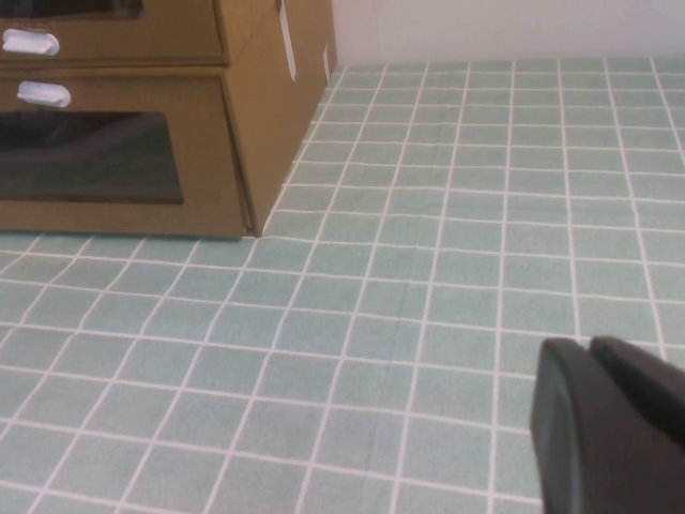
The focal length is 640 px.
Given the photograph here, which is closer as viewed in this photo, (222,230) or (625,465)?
(625,465)

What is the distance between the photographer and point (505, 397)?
38.5 centimetres

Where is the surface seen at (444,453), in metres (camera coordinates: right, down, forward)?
(0.061, 0.105, 0.359)

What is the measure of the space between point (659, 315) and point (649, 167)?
0.19 metres

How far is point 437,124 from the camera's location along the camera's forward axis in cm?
66.5

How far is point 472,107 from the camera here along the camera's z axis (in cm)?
68.7

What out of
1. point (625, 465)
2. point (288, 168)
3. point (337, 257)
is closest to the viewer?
point (625, 465)

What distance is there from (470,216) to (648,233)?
0.13 meters

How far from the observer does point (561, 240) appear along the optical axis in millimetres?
496

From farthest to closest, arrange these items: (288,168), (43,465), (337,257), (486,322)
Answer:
1. (288,168)
2. (337,257)
3. (486,322)
4. (43,465)

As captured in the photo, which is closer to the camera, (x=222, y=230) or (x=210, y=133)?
(x=210, y=133)

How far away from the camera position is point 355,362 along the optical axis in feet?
1.38

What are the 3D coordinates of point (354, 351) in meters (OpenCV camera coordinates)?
(0.014, 0.058, 0.427)

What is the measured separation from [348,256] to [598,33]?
0.44 meters

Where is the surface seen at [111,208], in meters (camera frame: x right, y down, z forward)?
(-0.184, -0.047, 0.539)

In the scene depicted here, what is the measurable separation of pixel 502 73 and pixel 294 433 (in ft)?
1.74

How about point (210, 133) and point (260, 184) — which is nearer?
point (210, 133)

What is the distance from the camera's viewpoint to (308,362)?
1.392ft

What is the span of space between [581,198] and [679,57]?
31.8 centimetres

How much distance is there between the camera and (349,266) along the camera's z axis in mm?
499

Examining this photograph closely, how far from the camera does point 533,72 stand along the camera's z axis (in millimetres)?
736

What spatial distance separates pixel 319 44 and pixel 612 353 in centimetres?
66.6

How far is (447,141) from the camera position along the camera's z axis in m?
0.63
